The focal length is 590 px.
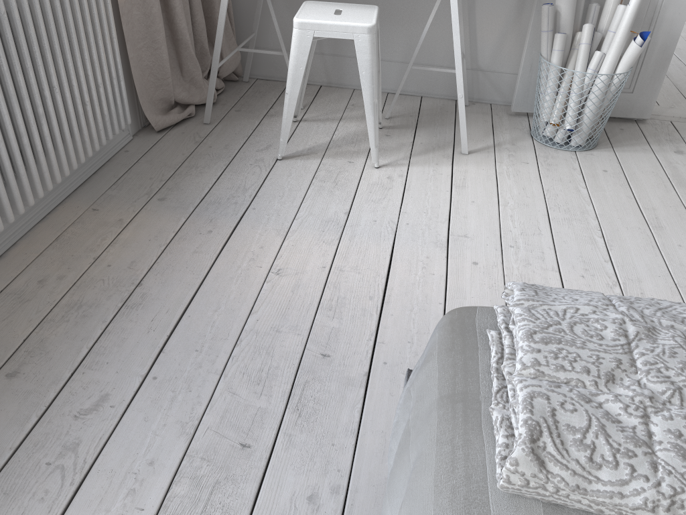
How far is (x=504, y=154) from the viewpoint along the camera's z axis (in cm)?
251

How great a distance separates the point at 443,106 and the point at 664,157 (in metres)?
1.01

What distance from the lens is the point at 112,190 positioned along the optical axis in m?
2.11

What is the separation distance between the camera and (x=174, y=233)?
1913 millimetres

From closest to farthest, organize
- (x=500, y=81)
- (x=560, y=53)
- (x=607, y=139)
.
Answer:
(x=560, y=53) → (x=607, y=139) → (x=500, y=81)

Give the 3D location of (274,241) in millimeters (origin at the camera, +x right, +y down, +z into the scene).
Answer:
(-220, -44, 1901)

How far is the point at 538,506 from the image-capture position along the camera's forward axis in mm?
597

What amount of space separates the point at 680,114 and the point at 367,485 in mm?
2683

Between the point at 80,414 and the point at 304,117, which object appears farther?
the point at 304,117

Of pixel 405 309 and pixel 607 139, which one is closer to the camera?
pixel 405 309

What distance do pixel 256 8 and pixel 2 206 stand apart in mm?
1701

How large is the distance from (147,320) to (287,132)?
1.03m

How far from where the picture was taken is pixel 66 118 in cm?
193

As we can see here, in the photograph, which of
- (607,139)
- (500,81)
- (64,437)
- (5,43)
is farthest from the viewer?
(500,81)

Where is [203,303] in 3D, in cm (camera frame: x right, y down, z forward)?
(-39, 13, 164)

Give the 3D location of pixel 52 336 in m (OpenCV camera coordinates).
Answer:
(-0.74, 0.21, 1.51)

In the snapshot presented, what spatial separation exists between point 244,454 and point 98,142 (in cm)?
132

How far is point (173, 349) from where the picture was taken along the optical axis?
1.49 meters

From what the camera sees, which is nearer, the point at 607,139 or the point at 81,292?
the point at 81,292

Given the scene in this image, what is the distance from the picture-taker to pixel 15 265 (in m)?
1.74

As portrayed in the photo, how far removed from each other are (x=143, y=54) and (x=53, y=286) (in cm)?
113

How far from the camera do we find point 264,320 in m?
1.59

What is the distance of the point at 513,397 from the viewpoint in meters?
0.67
